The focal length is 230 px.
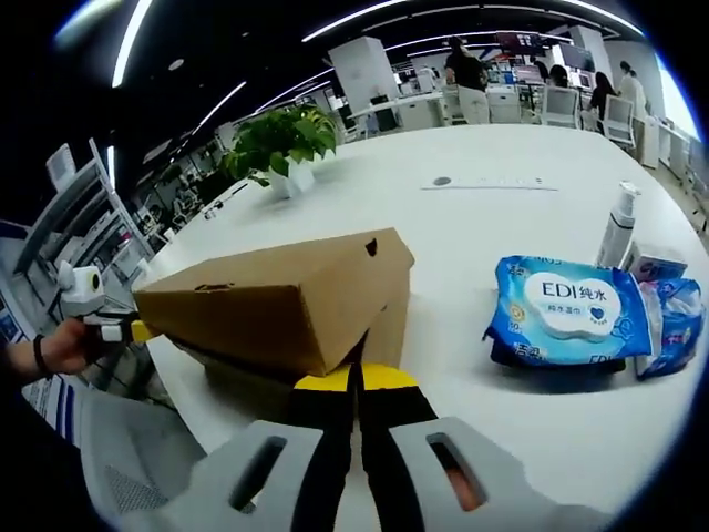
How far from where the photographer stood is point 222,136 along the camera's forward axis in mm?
4821

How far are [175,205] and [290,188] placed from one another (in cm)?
542.0

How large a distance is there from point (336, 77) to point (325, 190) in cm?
574.2

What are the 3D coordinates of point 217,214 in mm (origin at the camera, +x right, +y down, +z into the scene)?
(-697, -240, 1018)

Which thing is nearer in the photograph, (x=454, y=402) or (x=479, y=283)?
(x=454, y=402)

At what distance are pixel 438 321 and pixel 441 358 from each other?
0.043m

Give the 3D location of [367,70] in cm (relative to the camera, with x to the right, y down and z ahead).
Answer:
(26.1, -431.3, 395.4)

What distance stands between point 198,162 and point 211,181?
347.5 centimetres

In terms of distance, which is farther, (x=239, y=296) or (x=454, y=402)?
(x=454, y=402)

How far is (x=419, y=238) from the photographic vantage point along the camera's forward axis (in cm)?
33.8

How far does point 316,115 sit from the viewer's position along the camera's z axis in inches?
23.41

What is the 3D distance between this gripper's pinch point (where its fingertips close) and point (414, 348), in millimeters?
104

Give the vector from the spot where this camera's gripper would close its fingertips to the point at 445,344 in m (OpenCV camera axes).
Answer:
(0.076, 0.025, 0.078)

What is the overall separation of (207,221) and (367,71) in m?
5.145

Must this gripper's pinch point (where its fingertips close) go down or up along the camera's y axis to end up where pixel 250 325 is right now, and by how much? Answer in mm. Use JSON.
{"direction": "up", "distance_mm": 27}

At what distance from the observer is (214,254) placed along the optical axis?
2.006 ft

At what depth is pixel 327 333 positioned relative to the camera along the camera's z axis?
88mm

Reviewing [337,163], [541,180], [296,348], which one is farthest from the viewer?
[337,163]

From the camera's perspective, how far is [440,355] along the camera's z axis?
0.654 ft

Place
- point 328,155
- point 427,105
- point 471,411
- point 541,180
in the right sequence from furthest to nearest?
point 427,105, point 328,155, point 541,180, point 471,411

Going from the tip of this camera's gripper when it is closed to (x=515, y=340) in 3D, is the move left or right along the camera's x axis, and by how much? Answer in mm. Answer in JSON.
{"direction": "right", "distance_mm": 107}

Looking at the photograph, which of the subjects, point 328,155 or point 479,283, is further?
point 328,155

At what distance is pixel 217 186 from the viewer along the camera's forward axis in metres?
2.439

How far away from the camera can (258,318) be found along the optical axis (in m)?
0.092

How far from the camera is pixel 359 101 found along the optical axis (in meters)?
4.522

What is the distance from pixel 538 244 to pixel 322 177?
66.3 cm

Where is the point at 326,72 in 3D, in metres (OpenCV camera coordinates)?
(-0.730, -4.701, 4.365)
